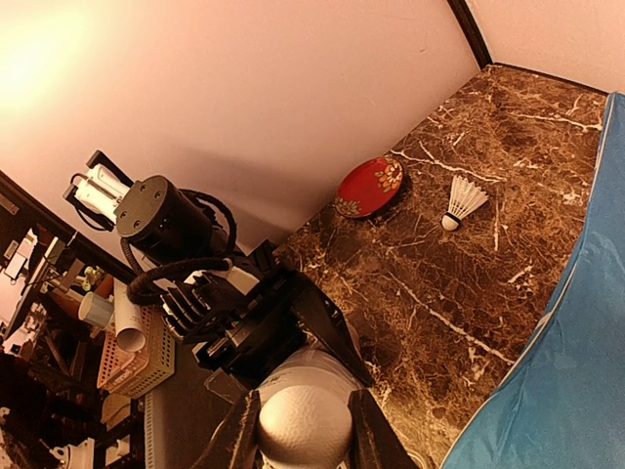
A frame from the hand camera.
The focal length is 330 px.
**How far is the spot at 188,162 located from the spot at 404,142 (millimetres)? Number only.**
458

**Find out if the spot at 216,39 is farther than 1000 millimetres from the camera**
no

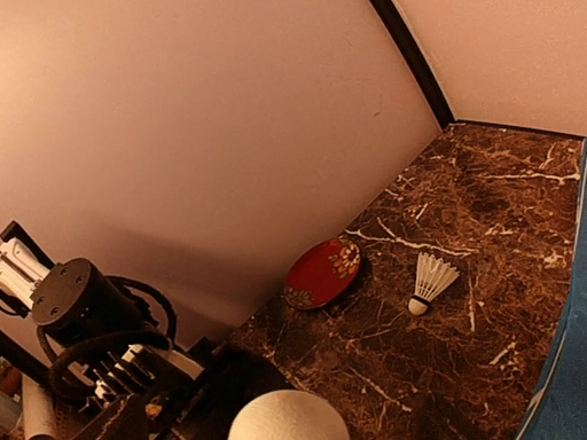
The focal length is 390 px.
**How far is the spot at 584,386 located from the spot at 114,297 (millimetres)? Number only.**
417

**Find out if the spot at 186,92 is farther than 1000 millimetres from the camera**
no

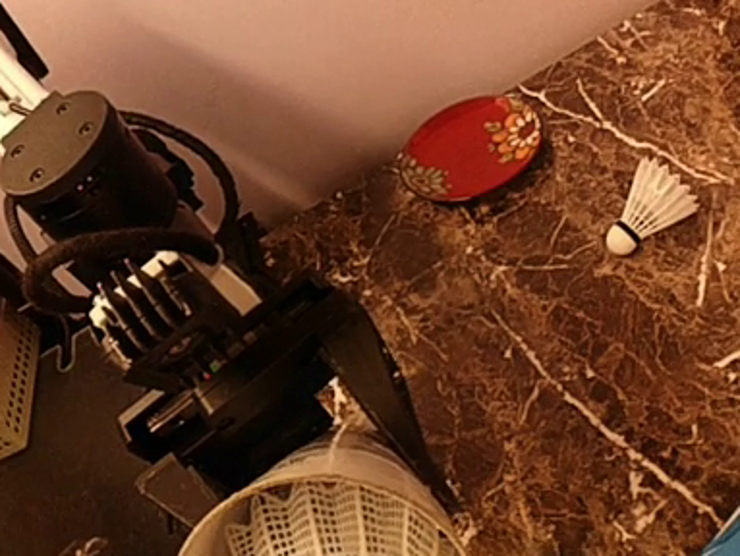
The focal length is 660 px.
**How far is the spot at 329,250 located from the spot at 659,278 (millimetres)? Number only.**
341

**Find out if the spot at 312,555 is farther than 90 millimetres from the camera**
yes

